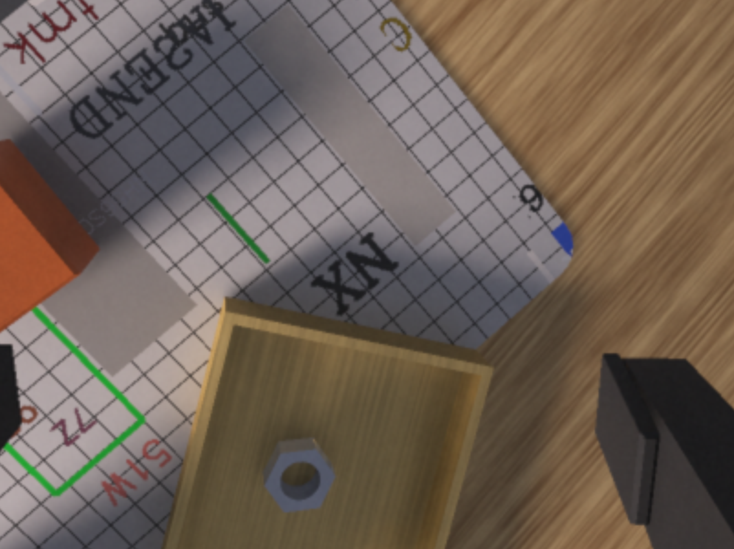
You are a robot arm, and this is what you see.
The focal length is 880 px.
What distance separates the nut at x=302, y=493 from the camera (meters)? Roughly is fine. Its depth is about 0.29 meters.
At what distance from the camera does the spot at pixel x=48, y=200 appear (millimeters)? 251 millimeters from the camera.
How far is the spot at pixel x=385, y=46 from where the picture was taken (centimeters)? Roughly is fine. I'd say 27 centimeters.
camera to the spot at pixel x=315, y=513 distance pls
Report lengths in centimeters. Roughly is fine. The spot at pixel x=315, y=513 sits about 29 centimeters away.
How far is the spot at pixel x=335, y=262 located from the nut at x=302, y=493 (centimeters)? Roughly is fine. About 7 centimeters apart.
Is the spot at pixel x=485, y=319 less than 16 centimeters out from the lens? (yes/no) No.
